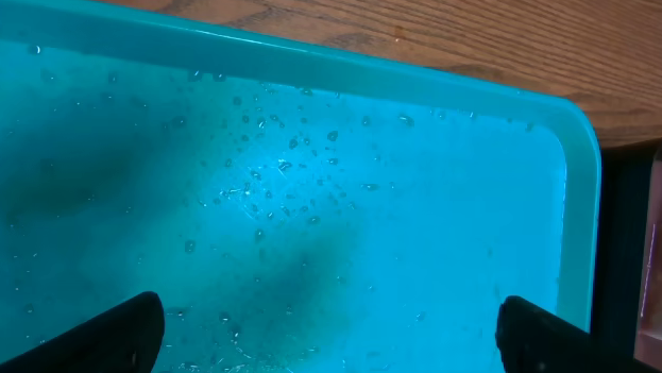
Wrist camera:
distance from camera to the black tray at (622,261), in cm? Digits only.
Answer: 22.6
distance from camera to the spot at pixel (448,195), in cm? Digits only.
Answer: 20.8
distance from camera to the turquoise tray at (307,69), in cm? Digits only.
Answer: 16.5
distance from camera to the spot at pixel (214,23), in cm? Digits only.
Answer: 15.7
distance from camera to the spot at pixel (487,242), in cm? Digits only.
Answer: 22.0
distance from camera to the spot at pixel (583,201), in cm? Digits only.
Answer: 24.0
